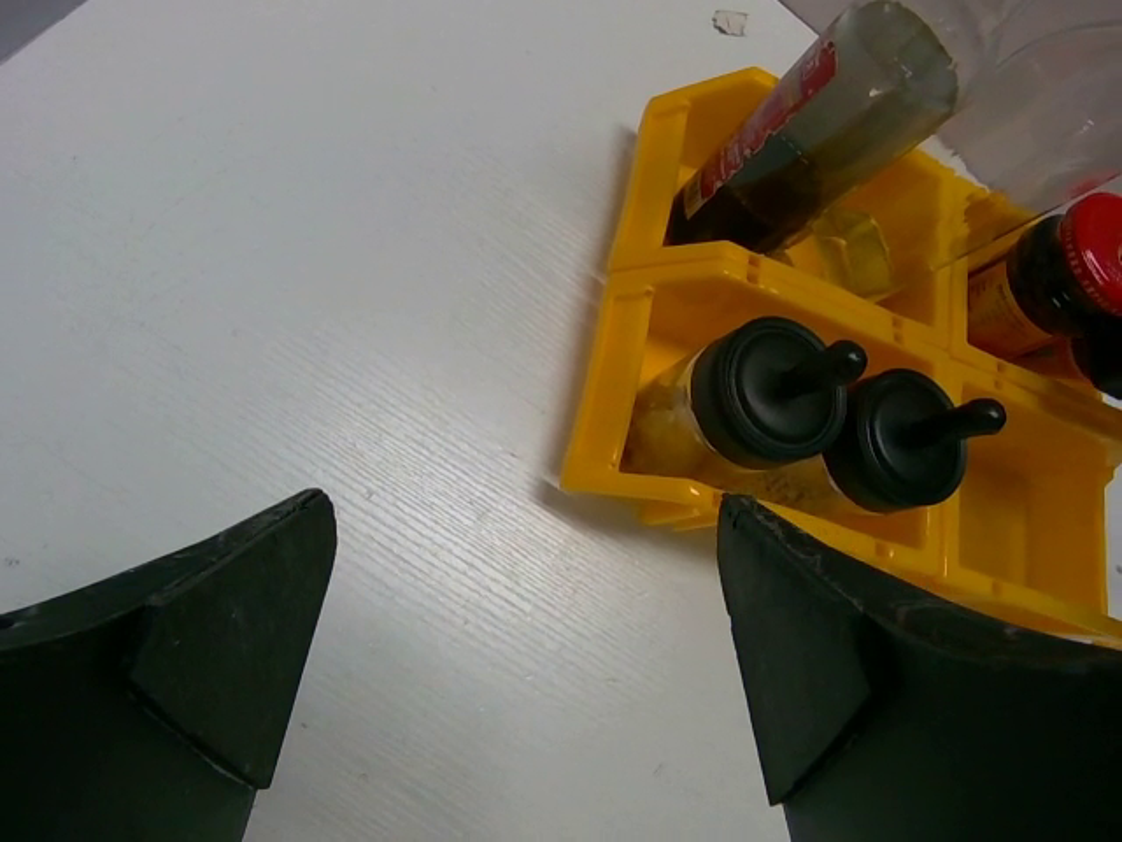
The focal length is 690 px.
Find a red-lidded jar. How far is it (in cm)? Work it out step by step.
Pixel: (1058, 281)
Edge pixels: (1029, 231), (1075, 336)
Apparent span = √((1075 − 1029)² + (336 − 231)²) = 115 px
Real span ≈ 5.8 cm
Depth = focal length × real span / apparent span = 690 × 5.8 / 115 = 34.8 cm
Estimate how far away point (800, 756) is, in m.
0.10
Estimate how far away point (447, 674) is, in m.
0.32
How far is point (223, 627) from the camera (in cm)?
9.9
